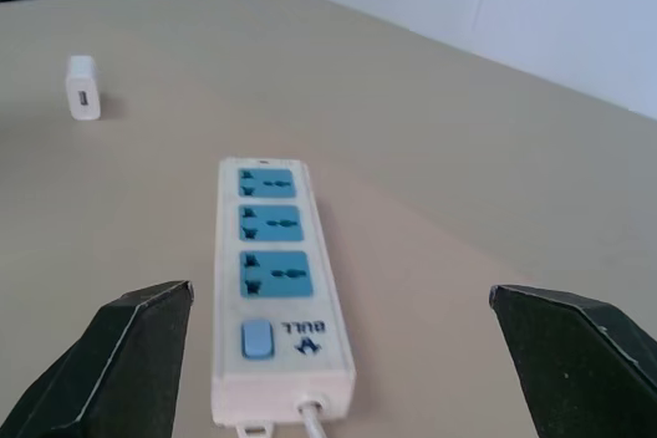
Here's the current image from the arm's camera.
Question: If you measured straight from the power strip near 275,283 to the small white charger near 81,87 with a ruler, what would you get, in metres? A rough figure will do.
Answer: 0.27 metres.

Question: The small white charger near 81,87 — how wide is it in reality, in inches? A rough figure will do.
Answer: 1 inch.

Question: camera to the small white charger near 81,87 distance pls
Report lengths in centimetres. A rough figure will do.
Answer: 39 centimetres.

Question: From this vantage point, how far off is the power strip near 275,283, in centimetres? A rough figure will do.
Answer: 23 centimetres.

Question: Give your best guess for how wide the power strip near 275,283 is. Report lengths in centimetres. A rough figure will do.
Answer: 5 centimetres.

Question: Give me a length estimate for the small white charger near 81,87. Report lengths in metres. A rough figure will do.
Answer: 0.05 metres.

